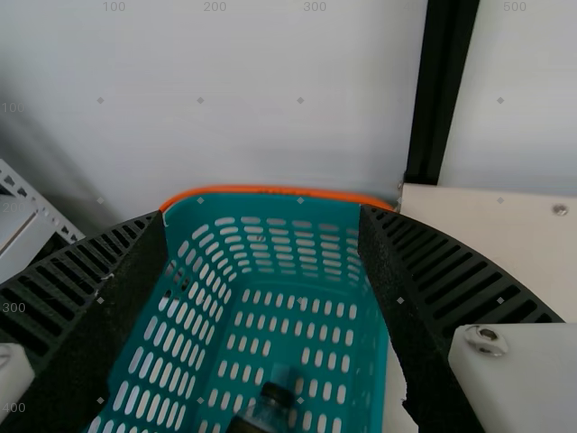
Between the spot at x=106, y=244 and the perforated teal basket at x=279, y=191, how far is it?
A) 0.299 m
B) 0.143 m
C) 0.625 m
A
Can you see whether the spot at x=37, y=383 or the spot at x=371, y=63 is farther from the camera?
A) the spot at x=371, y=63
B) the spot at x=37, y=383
A
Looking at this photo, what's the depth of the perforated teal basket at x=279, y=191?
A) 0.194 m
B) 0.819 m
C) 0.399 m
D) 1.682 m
C
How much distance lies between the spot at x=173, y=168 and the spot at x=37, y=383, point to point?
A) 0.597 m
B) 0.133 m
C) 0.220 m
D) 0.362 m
A
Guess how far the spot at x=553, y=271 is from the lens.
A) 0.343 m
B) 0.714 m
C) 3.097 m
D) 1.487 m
A
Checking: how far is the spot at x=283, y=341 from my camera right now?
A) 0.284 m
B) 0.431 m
B
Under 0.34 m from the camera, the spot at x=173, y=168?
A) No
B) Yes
A
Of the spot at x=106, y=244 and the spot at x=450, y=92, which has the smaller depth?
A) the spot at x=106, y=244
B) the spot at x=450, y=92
A
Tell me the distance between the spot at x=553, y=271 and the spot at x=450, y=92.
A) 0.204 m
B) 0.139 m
A
